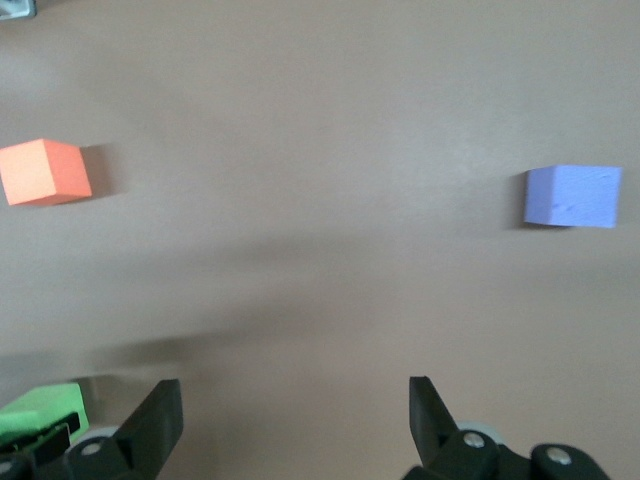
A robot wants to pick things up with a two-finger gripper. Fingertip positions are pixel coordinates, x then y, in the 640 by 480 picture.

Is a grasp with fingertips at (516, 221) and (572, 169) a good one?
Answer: No

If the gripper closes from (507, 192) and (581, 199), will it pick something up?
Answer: No

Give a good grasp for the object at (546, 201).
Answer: [[557, 230], [568, 162]]

